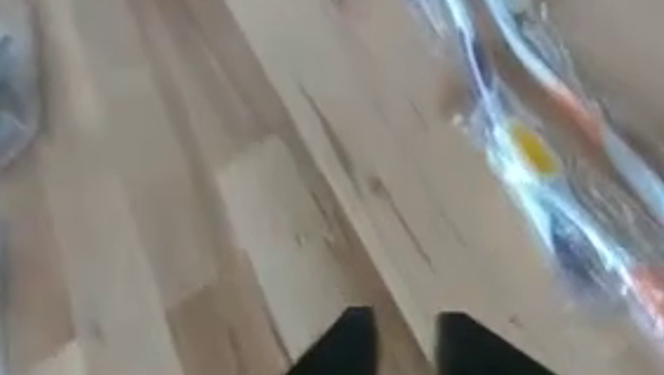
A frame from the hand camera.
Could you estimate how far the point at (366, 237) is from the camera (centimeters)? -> 29.0
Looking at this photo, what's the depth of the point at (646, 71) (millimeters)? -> 269
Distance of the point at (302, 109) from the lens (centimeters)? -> 34.0
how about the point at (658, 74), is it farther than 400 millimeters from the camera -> No
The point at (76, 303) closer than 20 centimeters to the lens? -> No
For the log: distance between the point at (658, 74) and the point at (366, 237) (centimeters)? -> 11.9
